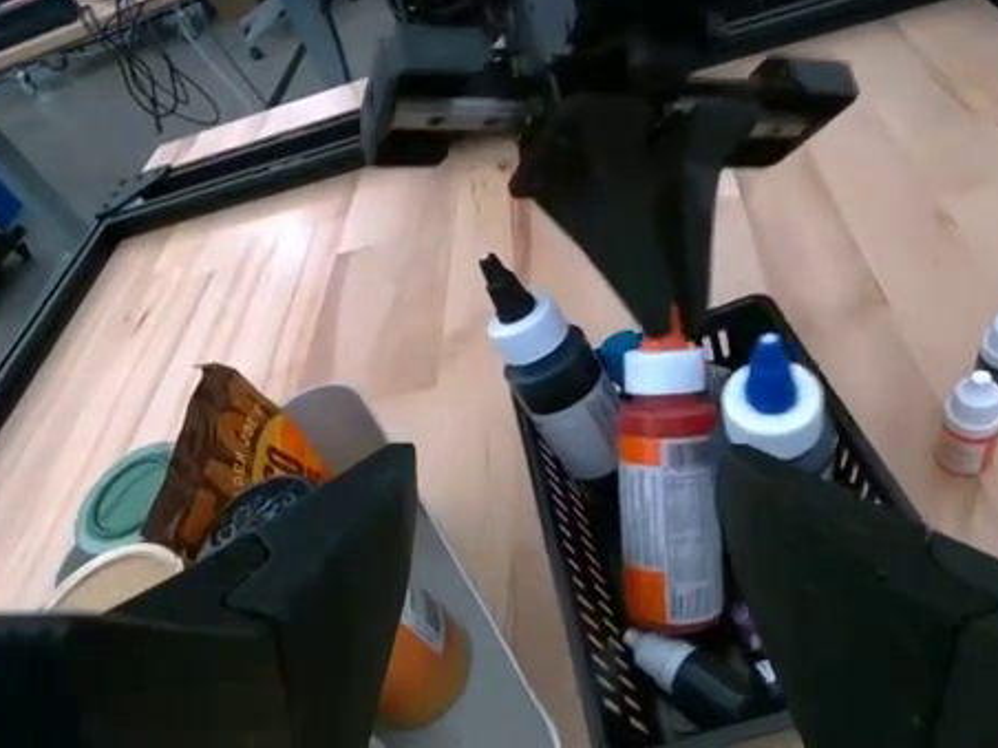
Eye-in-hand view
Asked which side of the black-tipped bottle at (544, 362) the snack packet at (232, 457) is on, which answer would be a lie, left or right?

right

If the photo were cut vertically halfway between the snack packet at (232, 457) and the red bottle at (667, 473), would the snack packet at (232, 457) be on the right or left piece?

left

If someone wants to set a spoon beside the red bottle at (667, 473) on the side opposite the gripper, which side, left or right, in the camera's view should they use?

right

